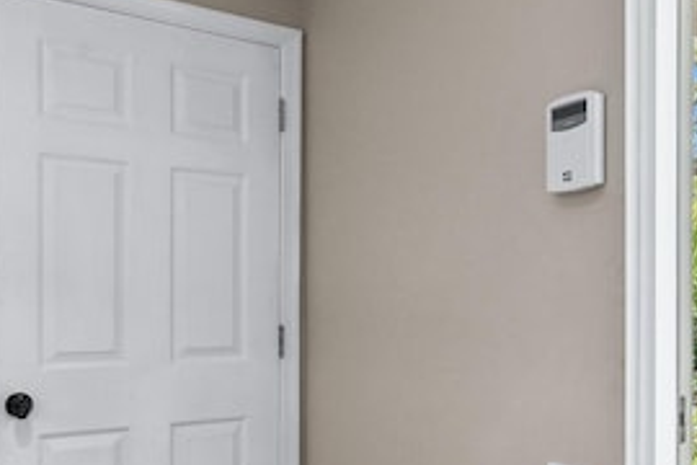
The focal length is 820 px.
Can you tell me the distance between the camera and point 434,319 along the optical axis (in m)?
2.06

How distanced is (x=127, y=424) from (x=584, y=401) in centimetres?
142

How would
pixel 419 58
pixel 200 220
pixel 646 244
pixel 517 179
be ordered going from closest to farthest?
pixel 646 244, pixel 517 179, pixel 419 58, pixel 200 220

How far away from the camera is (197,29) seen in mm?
2623

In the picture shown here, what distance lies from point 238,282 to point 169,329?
0.26 metres

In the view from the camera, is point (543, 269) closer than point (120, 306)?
Yes

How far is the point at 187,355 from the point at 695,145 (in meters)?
1.63

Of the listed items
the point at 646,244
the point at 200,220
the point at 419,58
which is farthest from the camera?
the point at 200,220

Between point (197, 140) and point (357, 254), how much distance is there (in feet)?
2.01

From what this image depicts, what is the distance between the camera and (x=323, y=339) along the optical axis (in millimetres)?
2583

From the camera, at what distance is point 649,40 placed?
1.49m

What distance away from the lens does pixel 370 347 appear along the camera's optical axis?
2.33m

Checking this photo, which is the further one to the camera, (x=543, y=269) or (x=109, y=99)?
(x=109, y=99)

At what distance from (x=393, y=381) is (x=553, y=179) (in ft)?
2.70

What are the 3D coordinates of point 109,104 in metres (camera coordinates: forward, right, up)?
(2.48, -0.67, 0.36)

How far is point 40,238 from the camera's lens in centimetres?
235

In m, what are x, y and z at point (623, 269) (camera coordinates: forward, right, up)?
(1.49, 0.52, -0.07)

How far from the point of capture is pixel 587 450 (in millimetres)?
1547

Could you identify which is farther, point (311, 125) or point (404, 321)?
point (311, 125)

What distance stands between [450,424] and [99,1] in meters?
1.55

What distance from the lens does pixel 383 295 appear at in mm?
2283

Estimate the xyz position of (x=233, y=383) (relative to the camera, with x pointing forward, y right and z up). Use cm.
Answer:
(259, -35, -48)

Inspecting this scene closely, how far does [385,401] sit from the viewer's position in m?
2.24
